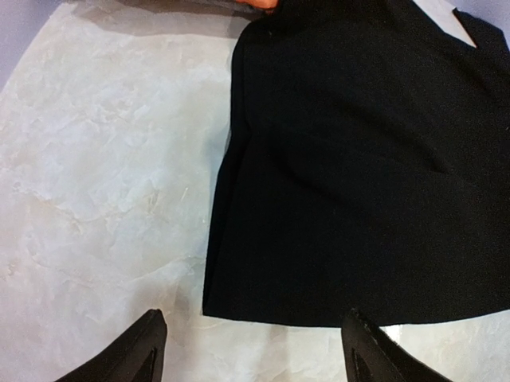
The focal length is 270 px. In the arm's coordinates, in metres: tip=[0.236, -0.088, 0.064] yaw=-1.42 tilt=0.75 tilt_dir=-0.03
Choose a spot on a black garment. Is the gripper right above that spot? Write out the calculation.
Black garment: pixel (362, 196)
Spot straight below the gripper: (236, 306)
Offset right in the picture ≈ 0.087 m
Offset up in the picture ≈ 0.071 m
Picture right, in the arm's axes = (cos(yaw), sin(yaw)) = (cos(-1.42), sin(-1.42)) = (0.150, -0.989)
Picture up, in the arm's axes = (-sin(yaw), cos(yaw)) = (0.989, 0.150)
Move = offset right · picture right + offset up · picture up = 0.087 · (0.150, -0.989) + 0.071 · (0.989, 0.150) = (0.083, -0.075) m
Goal = tip + move = (0.236, -0.088) + (0.083, -0.075) = (0.319, -0.163) m
Length of the move = √(0.083² + (-0.075)²) = 0.112 m
Lined up (within 0.02 m)? 0.112 ≥ 0.02, so no
